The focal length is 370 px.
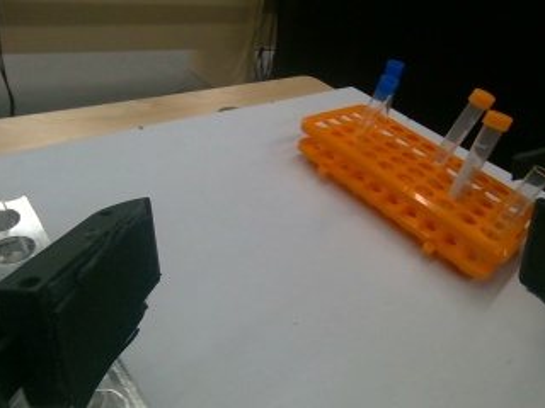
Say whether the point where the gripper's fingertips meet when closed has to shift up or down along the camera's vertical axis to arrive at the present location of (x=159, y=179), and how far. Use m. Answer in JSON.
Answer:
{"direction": "up", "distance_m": 0.025}

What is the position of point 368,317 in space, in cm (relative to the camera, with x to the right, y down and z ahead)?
(7.3, 8.6, 27.5)

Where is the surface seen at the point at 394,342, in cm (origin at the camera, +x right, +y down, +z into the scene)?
(8.8, 10.0, 26.1)

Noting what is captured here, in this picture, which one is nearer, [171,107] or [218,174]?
[218,174]

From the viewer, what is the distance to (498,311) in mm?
300

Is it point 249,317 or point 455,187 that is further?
point 455,187

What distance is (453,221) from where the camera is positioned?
0.308 m

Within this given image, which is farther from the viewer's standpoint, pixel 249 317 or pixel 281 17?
pixel 281 17

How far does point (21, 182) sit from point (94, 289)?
0.310 m

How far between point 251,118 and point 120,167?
0.626 feet

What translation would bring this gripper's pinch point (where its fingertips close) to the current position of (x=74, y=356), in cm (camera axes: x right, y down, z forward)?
(-5.1, 2.3, -4.7)

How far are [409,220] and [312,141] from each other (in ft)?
0.475

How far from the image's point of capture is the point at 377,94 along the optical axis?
1.091 ft

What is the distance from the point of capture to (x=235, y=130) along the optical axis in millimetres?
459

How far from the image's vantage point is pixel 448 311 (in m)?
0.291

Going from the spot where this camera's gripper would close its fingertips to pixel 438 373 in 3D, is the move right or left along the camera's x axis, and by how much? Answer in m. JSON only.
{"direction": "right", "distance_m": 0.097}

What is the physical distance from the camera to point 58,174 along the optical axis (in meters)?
0.338

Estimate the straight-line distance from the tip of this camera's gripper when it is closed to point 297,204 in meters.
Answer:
0.256

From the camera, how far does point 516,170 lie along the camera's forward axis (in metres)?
0.326

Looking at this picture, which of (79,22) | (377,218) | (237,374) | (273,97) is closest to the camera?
(237,374)

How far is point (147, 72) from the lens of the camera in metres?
2.164

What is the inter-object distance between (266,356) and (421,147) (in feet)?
0.967

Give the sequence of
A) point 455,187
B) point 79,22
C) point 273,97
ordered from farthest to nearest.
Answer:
1. point 79,22
2. point 273,97
3. point 455,187

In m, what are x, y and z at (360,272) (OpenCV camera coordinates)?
(0.075, 0.058, 0.308)

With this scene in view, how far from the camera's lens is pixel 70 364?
6.3 centimetres

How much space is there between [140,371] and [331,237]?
18.9 centimetres

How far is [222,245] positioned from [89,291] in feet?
0.786
